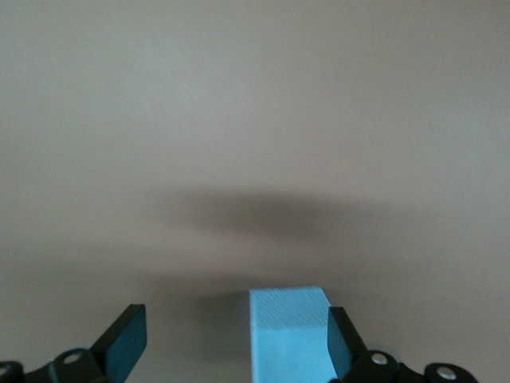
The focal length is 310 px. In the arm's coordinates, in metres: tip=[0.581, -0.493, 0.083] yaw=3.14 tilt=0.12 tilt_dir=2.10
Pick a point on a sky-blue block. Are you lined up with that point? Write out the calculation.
Sky-blue block: at (288, 335)
Where the gripper would land: (238, 251)
Error right in the image ≈ 0.030 m
Error up in the image ≈ -0.029 m
Image right, in the arm's axes = (cos(yaw), sin(yaw)) = (cos(3.14), sin(3.14)) = (-1.000, 0.002)
Image up, in the arm's axes = (-sin(yaw), cos(yaw)) = (-0.002, -1.000)
Move = error right · image right + error up · image up = 0.030 · (-1.000, 0.002) + (-0.029) · (-0.002, -1.000) = (-0.030, 0.029) m
New position = tip + move = (0.581, -0.493) + (-0.030, 0.029) = (0.551, -0.464) m
Distance to move = √((-0.030)² + 0.029²) = 0.042 m
Lined up (within 0.02 m)? 0.042 ≥ 0.02, so no
